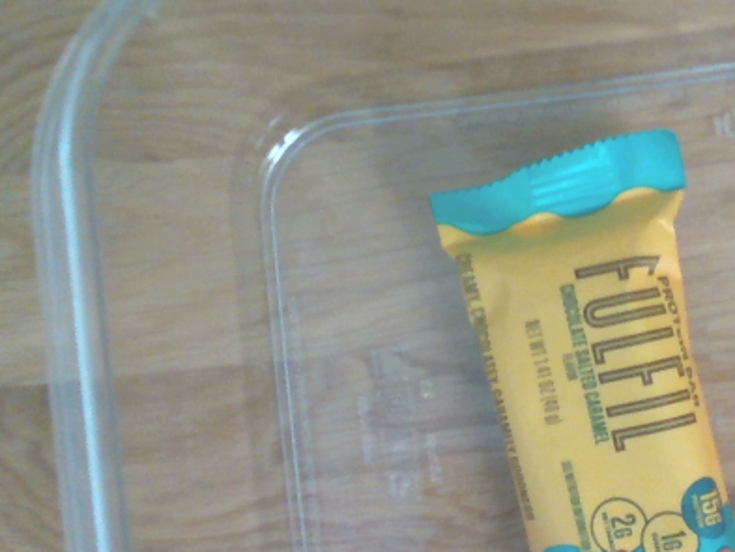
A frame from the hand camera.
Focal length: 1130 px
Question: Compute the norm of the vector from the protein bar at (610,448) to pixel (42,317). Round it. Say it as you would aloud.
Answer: Six inches.

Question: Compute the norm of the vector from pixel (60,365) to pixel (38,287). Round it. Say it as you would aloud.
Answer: Three inches.

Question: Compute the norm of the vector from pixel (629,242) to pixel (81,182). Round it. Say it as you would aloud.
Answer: Four inches.

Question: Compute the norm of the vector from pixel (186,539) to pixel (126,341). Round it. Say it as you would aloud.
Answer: Two inches.

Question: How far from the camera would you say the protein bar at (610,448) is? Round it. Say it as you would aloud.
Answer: Nine inches.

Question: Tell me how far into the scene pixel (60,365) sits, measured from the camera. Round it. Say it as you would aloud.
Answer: Eight inches.

